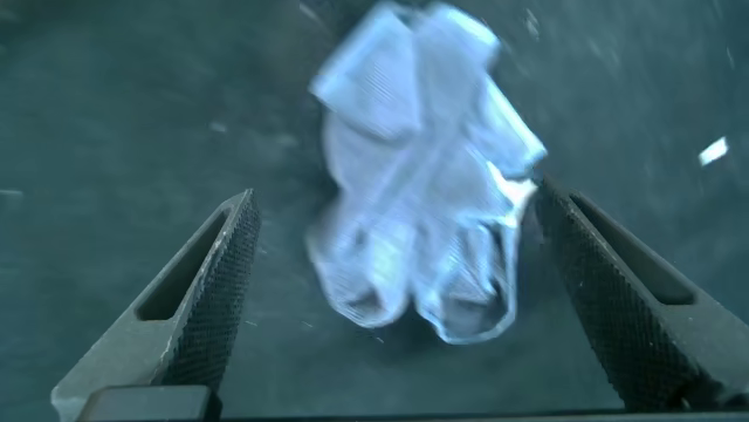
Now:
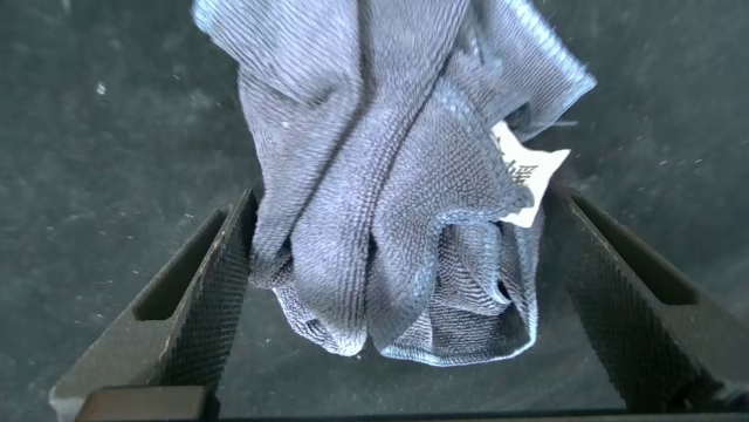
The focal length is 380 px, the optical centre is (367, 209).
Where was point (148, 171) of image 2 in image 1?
[243, 187]
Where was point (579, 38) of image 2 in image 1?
[533, 120]
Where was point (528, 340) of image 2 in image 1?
[506, 311]
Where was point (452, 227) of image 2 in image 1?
[463, 230]
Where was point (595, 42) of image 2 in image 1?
[542, 124]
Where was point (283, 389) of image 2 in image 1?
[321, 363]
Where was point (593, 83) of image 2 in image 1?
[543, 148]
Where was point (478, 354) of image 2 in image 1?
[470, 330]
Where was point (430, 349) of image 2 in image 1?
[439, 321]
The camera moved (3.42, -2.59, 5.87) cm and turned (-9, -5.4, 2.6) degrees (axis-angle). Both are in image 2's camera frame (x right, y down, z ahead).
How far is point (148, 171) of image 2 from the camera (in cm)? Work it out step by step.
Same point in image 1: (243, 187)
Lens distortion: small
Corrected for the turn = (243, 187) rotated by (9, 5.4, -2.6) degrees = (277, 132)
Disparity in x = 277 - 148 = 129 px
Pixels from centre = 277 - 367 = -90 px
Depth = (focal length * move right - pixels from centre * move ahead) / disparity = (380 * 3.42 - (-90) * 5.87) / 129 = (1299.6 - (-528.3)) / 129 = 1827.9 / 129 = 14.2 cm
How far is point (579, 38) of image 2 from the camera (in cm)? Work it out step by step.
Same point in image 1: (533, 120)
Lens distortion: small
Corrected for the turn = (533, 120) rotated by (9, 5.4, -2.6) degrees = (582, 39)
Disparity in x = 582 - 579 = 3 px, too small to triangulate
Depth: about 13.2 cm
